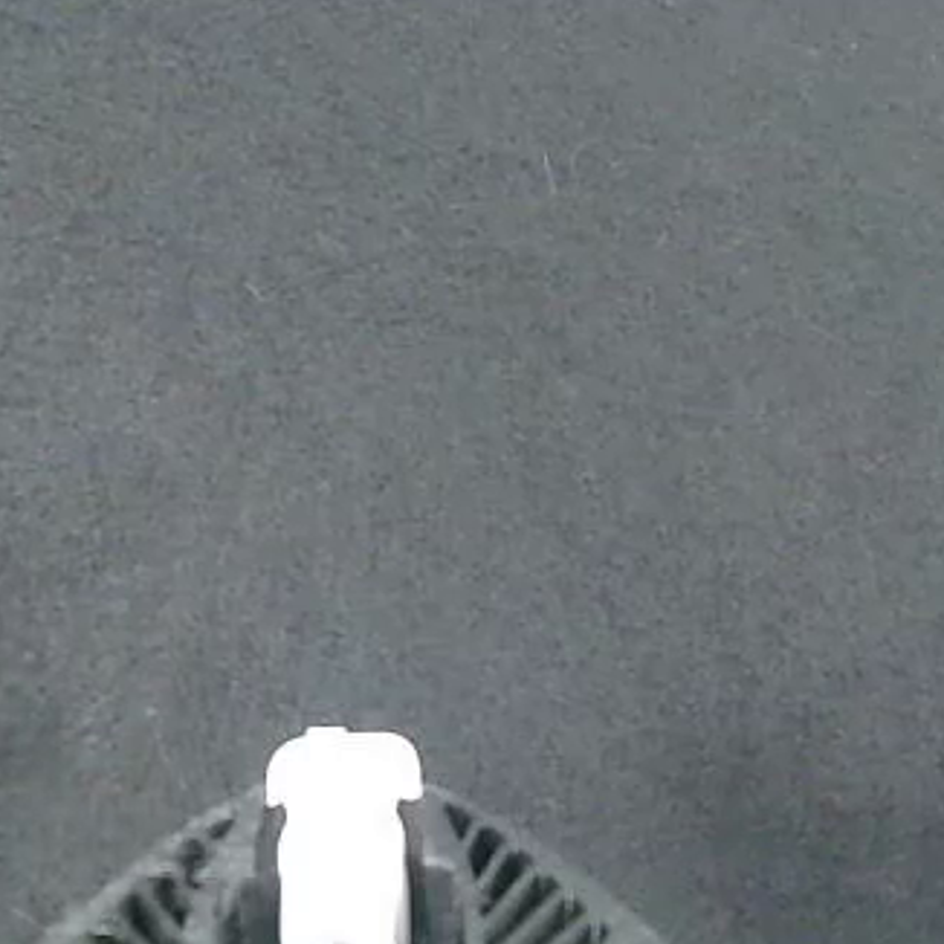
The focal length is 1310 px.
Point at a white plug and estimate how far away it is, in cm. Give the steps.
Position in the image: (343, 774)
Edge pixels: (282, 887), (406, 887)
Span in the image = 406 - 282 = 124 px
Physical span ~ 1.1 cm
Depth = focal length * physical span / span in the image = 1310 * 1.1 / 124 = 11.6 cm
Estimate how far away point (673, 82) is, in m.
0.265
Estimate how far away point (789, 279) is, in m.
0.250
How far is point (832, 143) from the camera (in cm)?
26.1
